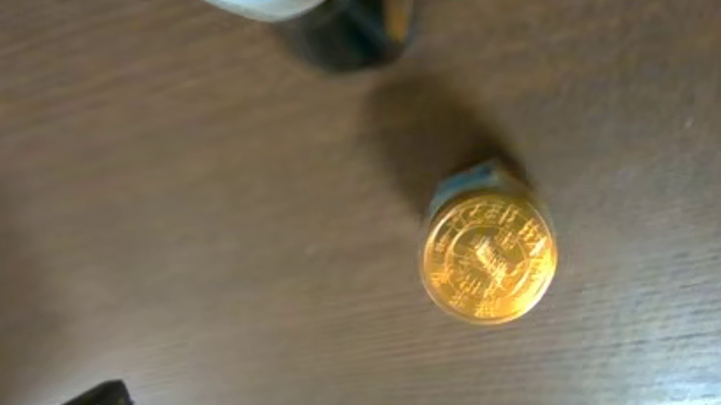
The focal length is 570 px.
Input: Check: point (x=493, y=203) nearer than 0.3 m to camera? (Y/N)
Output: Y
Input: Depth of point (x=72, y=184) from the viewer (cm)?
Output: Approximately 24.5 cm.
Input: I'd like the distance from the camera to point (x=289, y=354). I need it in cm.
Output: Somewhere near 24.3 cm.
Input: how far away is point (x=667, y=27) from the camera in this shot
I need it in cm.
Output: I'd say 18.4 cm.
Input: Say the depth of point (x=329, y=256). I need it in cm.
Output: Close to 22.9 cm.
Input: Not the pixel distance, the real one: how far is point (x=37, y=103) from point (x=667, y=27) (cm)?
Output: I'd say 24.0 cm.
